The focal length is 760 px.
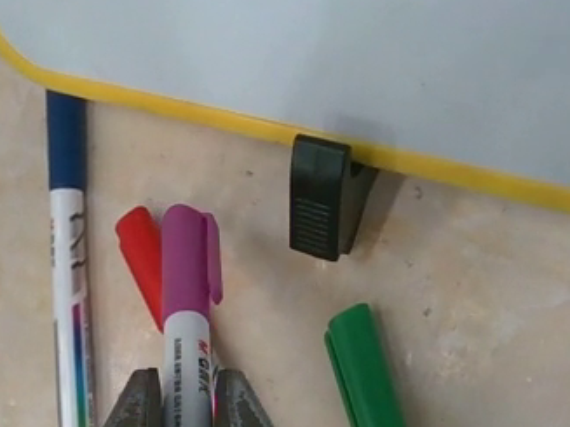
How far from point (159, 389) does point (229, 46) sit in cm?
8.3

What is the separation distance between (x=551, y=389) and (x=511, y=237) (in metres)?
0.037

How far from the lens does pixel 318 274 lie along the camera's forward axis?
0.203 meters

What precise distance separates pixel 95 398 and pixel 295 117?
0.106m

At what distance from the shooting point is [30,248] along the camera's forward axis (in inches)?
9.35

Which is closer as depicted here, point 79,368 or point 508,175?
point 508,175

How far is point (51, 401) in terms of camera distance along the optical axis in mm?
226

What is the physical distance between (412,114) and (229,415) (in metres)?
0.080

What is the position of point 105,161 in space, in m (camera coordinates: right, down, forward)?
(-0.056, -0.016, 0.233)

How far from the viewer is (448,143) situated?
0.161 metres

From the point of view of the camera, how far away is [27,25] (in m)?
0.200

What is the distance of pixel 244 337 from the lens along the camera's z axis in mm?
207

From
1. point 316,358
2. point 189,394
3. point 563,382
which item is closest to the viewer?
point 189,394

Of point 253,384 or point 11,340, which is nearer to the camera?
point 253,384

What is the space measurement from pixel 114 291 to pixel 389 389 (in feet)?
0.293

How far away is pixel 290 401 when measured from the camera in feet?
0.655

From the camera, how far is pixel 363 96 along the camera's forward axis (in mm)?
163

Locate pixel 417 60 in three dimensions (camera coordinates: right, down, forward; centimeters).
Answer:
(2.5, -3.0, 15.3)

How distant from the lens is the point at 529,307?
0.184m

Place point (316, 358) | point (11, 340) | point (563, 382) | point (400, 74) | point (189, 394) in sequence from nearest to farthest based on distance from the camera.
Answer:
point (189, 394) → point (400, 74) → point (563, 382) → point (316, 358) → point (11, 340)

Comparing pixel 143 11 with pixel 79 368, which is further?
pixel 79 368

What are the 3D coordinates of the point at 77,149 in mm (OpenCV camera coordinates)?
(-64, -20, 229)

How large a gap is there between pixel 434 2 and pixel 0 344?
17.0 centimetres
